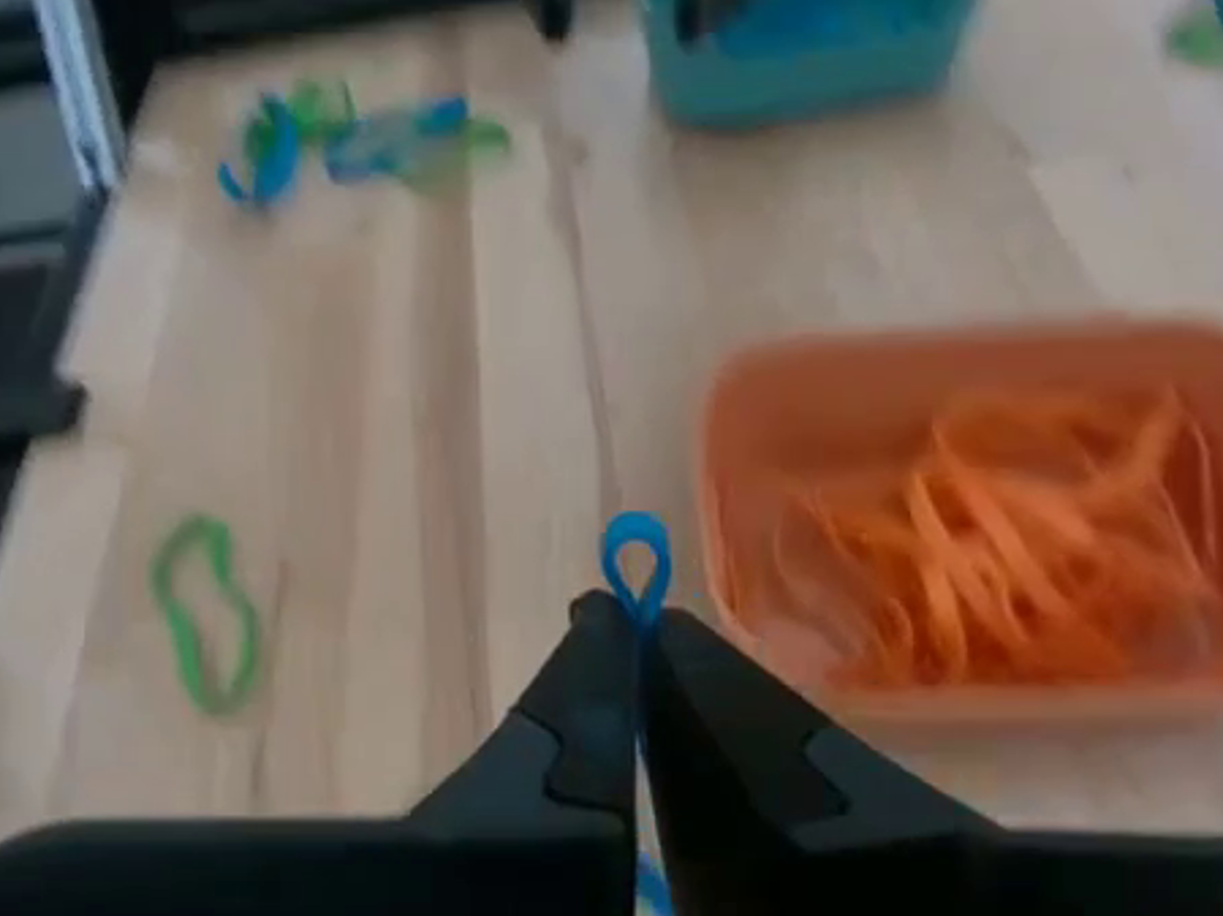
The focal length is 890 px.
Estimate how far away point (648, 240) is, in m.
0.373
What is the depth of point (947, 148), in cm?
38.2
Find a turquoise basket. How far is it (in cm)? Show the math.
Location: (824, 47)
Endpoints: (650, 58), (952, 58)
Apparent size = 952 − 650 = 302 px
Real size ≈ 13.4 cm
Depth = focal length × real size ÷ apparent size = 890 × 13.4 ÷ 302 = 39.5 cm
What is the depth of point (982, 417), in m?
0.259
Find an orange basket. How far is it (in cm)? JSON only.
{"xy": [824, 400], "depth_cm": 26.5}
